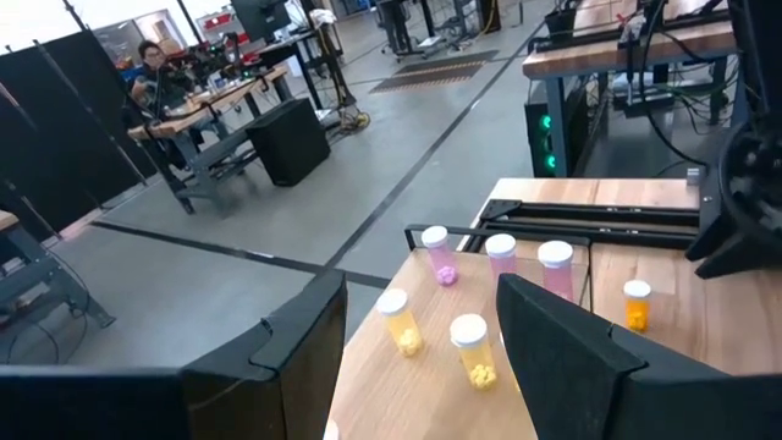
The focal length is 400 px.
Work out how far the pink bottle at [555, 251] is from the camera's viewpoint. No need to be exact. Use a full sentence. Judging by eye, the pink bottle at [555, 251] is 33cm from the camera.
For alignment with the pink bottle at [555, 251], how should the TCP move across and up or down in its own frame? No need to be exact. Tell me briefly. Move the gripper 12cm right and 8cm down.
